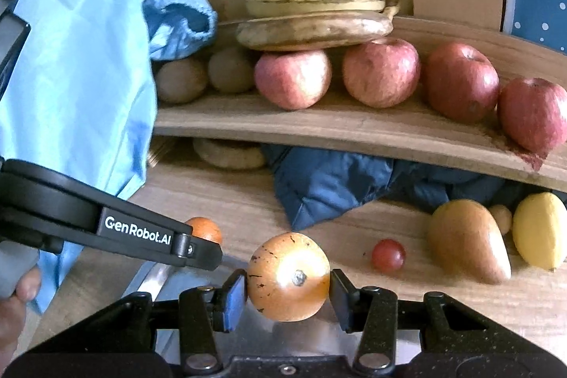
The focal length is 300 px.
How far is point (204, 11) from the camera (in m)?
0.234
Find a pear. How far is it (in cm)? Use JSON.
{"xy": [466, 241], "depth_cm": 17.0}
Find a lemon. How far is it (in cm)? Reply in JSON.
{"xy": [541, 229], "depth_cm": 15.9}
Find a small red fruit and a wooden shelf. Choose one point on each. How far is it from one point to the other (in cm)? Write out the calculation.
Small red fruit: pixel (388, 255), depth ≈ 19.8 cm
Wooden shelf: pixel (364, 131), depth ≈ 21.7 cm
Difference across the image ≈ 9.3 cm
Depth difference = 21.7 - 19.8 = 1.9 cm
Distance = √(difference across the image² + depth difference²) = √(9.3² + 1.9²) = 9.5 cm
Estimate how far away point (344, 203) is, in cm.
24.5
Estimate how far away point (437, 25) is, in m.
0.202
